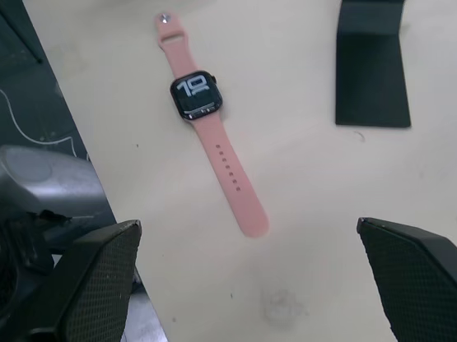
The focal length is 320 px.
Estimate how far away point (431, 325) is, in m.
0.069
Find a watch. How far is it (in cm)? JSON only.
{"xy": [194, 90], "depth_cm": 24.3}
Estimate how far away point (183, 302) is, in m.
0.201
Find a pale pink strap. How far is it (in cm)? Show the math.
Location: (249, 213)
Endpoints: (219, 181), (243, 170)
Apparent size = sqrt((243 - 219)^2 + (181 - 170)^2) = 26 px
Real size: about 1.9 cm
Distance from the camera = focal length * real size / apparent size = 320 * 1.9 / 26 = 23.4 cm
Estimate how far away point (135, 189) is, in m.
0.234
